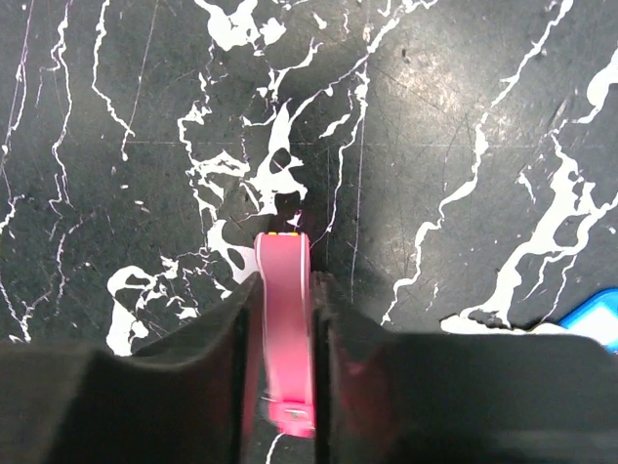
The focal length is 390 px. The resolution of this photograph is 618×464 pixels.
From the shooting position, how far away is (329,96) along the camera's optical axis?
12.8 cm

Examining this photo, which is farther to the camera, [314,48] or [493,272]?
[493,272]

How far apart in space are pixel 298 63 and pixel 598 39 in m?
0.092

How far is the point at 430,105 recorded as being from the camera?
0.126m

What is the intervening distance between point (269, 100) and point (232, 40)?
0.072 ft

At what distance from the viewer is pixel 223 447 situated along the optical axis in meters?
0.070

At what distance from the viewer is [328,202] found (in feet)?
0.463

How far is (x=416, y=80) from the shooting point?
0.124 metres

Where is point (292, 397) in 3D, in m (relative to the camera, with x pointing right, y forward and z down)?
(-0.006, 0.149, 0.064)

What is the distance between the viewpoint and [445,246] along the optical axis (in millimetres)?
143

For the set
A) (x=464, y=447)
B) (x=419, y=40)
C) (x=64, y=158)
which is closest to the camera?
(x=464, y=447)

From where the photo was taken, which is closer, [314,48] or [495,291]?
[314,48]

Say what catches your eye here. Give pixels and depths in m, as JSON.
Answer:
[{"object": "blue key", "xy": [598, 317], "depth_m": 0.144}]

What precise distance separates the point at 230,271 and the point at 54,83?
0.092 metres

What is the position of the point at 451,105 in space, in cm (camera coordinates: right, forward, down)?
(4.7, 12.6, -4.2)

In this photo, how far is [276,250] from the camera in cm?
13.4

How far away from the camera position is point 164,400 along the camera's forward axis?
0.044m

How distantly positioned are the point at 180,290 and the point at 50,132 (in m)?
0.077
